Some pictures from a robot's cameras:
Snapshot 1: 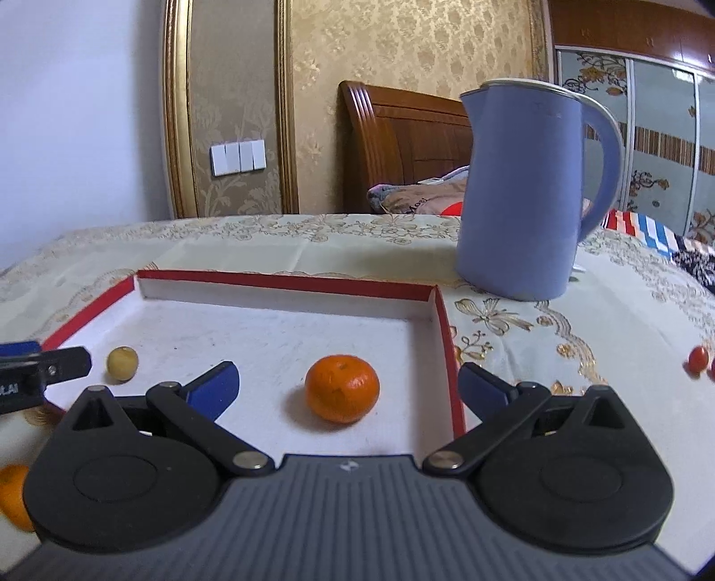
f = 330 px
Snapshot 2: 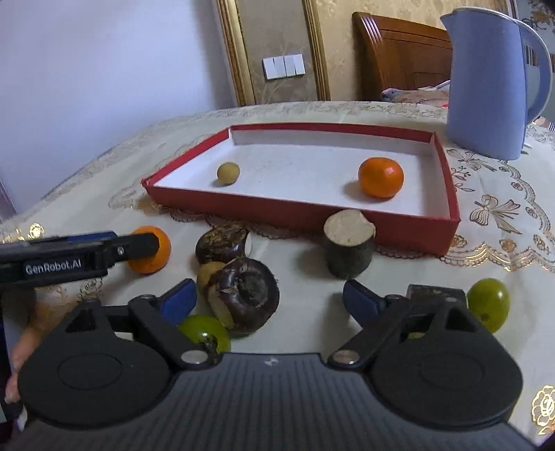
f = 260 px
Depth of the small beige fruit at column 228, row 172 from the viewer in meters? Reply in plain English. The picture puts the small beige fruit at column 228, row 172 at a depth of 0.294 metres.
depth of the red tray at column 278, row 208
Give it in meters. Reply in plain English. The scene depth at the red tray at column 278, row 208 is 0.203 metres.
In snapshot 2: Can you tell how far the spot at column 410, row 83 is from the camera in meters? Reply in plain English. The camera sees the spot at column 410, row 83 at a depth of 1.032 metres.
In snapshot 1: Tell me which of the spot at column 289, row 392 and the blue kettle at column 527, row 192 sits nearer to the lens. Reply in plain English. Weighing the spot at column 289, row 392 against the blue kettle at column 527, row 192 for camera distance, the nearer is the spot at column 289, row 392.
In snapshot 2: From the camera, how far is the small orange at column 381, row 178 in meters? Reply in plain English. The picture puts the small orange at column 381, row 178 at a depth of 0.215 metres.
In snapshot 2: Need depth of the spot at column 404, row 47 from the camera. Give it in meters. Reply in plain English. The scene depth at the spot at column 404, row 47 is 0.969 metres.
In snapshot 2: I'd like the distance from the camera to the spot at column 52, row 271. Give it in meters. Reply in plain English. The z-distance from the camera to the spot at column 52, row 271 is 0.102 metres.
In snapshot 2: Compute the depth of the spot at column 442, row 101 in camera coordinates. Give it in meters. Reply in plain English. In camera coordinates, the spot at column 442, row 101 has a depth of 0.835 metres.
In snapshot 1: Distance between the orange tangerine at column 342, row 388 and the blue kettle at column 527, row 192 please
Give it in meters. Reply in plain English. The 3D distance between the orange tangerine at column 342, row 388 and the blue kettle at column 527, row 192 comes to 0.258 metres.
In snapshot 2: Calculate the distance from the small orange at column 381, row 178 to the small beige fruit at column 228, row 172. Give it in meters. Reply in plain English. A straight line from the small orange at column 381, row 178 to the small beige fruit at column 228, row 172 would be 0.168 metres long.
